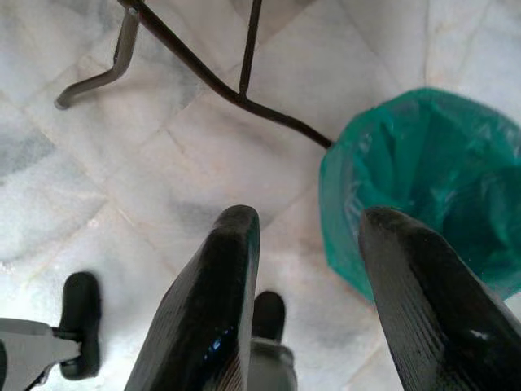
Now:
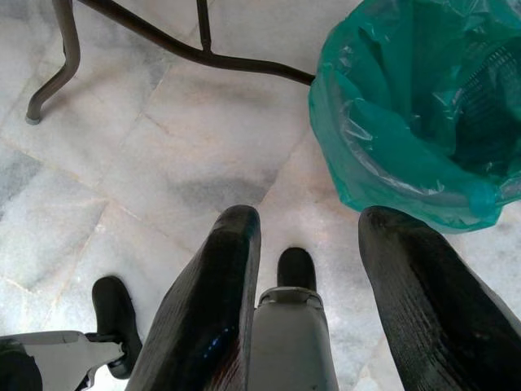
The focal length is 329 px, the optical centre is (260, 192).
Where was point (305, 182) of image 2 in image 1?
[297, 233]
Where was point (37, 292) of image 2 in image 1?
[10, 268]
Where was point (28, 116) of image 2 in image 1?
[57, 101]
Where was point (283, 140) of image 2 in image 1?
[287, 189]
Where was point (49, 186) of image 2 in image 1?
[56, 170]
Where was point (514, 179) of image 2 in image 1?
hidden
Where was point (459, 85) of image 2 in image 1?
[454, 187]
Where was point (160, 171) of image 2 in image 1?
[166, 186]
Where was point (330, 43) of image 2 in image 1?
[354, 126]
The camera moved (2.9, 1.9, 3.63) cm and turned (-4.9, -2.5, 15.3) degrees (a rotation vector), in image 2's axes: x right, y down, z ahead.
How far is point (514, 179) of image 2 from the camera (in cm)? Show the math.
Match in image 1: hidden, so can't triangulate
Estimated depth: about 34.7 cm
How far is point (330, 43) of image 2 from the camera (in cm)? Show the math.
Match in image 1: (354, 126)
Lens distortion: small
Without the rotation = (354, 126) rotated by (4.9, 2.5, -15.3) degrees = (347, 70)
Disparity in y = 70 - 43 = 27 px
Pixels from centre = 70 - 192 = -122 px
Depth = (focal length * move down - pixels from centre * move ahead) / disparity = (329 * 1.9 - (-122) * 3.63) / 27 = (625.1 - (-442.86)) / 27 = 1067.96 / 27 = 39.6 cm
